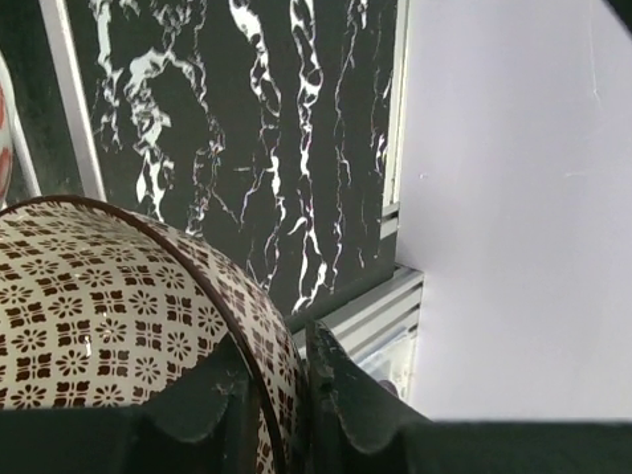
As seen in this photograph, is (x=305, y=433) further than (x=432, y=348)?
No

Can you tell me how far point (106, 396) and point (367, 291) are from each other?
0.42 m

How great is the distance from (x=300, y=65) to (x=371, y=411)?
34.0 centimetres

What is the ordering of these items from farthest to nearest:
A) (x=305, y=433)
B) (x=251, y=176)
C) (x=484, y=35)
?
(x=484, y=35)
(x=251, y=176)
(x=305, y=433)

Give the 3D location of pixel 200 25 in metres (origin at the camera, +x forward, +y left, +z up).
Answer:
(0.309, 0.069, 0.125)

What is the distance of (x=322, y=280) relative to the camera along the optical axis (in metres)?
0.47

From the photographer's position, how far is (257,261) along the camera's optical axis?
39.8cm

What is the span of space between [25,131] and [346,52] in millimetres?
258

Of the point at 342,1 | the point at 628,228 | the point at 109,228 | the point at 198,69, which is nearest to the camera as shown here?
the point at 109,228

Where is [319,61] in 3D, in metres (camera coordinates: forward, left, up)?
(0.399, -0.003, 0.133)

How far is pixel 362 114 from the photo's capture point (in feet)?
1.50

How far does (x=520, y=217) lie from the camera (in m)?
0.54

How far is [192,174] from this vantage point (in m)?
0.33

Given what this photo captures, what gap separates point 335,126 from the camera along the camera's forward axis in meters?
0.43

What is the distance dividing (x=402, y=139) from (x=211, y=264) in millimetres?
474

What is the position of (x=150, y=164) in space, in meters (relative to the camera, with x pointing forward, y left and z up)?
(0.304, 0.098, 0.043)

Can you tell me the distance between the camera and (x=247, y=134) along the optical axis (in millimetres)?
358

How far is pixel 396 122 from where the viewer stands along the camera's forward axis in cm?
50.9

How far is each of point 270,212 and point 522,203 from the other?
28.2 centimetres

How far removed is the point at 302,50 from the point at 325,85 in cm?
3.7

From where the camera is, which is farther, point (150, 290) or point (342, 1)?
point (342, 1)

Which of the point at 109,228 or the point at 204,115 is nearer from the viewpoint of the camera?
the point at 109,228

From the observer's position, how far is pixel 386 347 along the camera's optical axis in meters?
0.61
